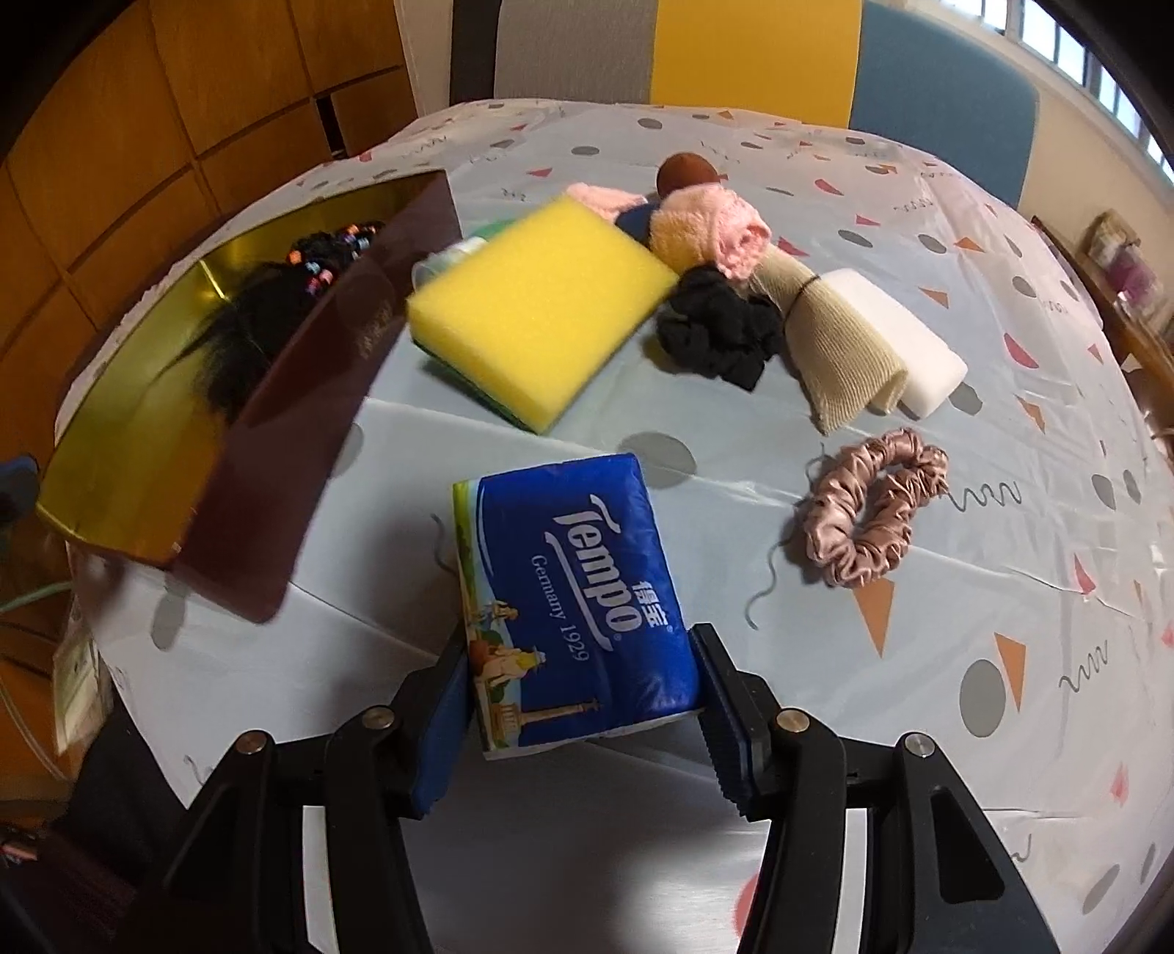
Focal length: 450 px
Looking at the picture, what's the actual width of the blue tissue pack (mm)?
=> 50
Depth of the yellow sponge from the viewer (mm)?
=> 152
What's the distance to the mauve satin scrunchie at pixel (853,558) from the camera position (mm)?
=> 125
